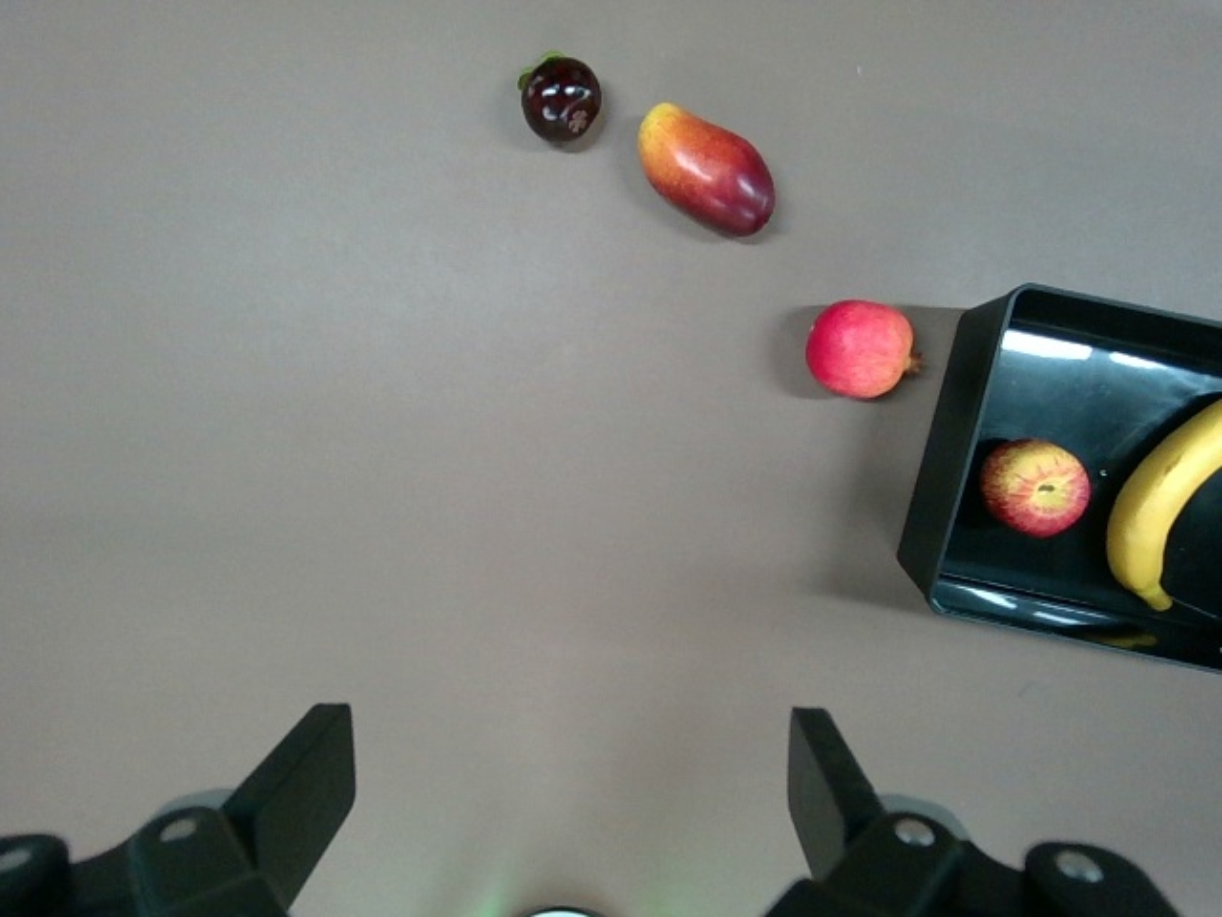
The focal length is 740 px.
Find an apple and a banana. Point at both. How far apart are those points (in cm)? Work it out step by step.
Apple: pixel (1033, 482), depth ~ 55.8 cm
Banana: pixel (1180, 463), depth ~ 57.8 cm
Offset across the image ~ 12.9 cm
Depth offset = 57.8 - 55.8 = 2.0 cm
Distance = sqrt(offset across the image**2 + depth offset**2) = sqrt(12.9**2 + 2.0**2) = 13.1 cm
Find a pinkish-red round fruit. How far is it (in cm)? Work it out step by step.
Pixel: (860, 344)
Edge pixels: (806, 349), (911, 349)
Span in pixels = 911 - 806 = 105 px
Real span ~ 7.6 cm
Distance from the camera = focal length * real span / span in pixels = 740 * 7.6 / 105 = 53.6 cm
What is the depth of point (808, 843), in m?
0.137
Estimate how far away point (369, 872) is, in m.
0.703
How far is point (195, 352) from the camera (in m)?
0.636
